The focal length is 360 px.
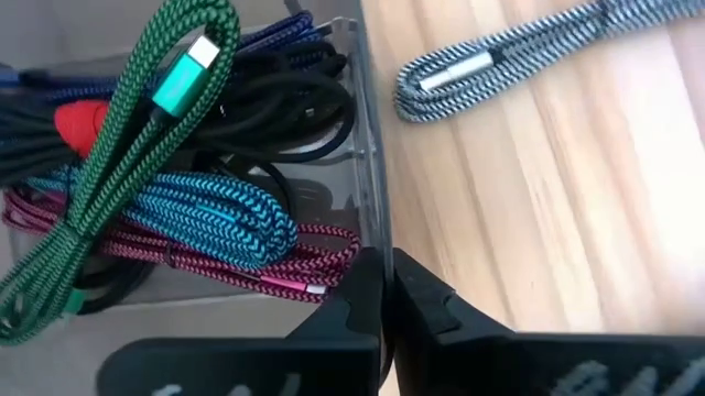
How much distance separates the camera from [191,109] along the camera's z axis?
4.48 inches

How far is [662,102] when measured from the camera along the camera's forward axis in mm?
147

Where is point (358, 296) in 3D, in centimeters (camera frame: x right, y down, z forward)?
(0.2, 1.9, 7.3)

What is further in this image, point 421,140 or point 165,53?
point 421,140

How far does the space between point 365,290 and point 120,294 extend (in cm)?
13.9

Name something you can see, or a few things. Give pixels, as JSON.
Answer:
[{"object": "grey-and-white braided cable", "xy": [512, 55]}]

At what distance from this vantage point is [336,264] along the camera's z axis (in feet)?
0.41

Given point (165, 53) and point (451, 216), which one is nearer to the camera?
point (165, 53)

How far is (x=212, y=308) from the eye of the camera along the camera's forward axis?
0.17 m

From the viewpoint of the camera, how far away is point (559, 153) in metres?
0.15

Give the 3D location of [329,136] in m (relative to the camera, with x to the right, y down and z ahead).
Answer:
(-0.008, -0.027, 0.151)

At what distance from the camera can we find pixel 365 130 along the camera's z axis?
0.16 metres

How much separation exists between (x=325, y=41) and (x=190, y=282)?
0.13 meters

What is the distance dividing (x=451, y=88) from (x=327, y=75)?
0.05 metres

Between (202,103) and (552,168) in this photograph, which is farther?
(552,168)

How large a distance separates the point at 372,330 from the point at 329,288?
65 millimetres

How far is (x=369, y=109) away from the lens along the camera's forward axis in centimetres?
15.4

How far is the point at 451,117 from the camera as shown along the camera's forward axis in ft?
0.52
